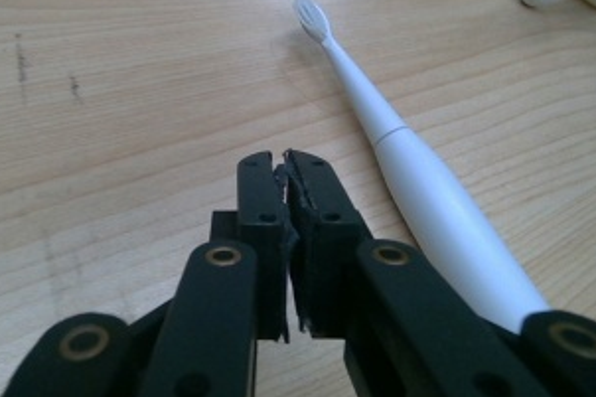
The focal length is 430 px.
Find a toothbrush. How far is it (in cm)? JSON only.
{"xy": [407, 172], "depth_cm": 16.5}
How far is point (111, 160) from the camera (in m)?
0.171
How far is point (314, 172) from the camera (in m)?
0.093
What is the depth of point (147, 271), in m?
0.150
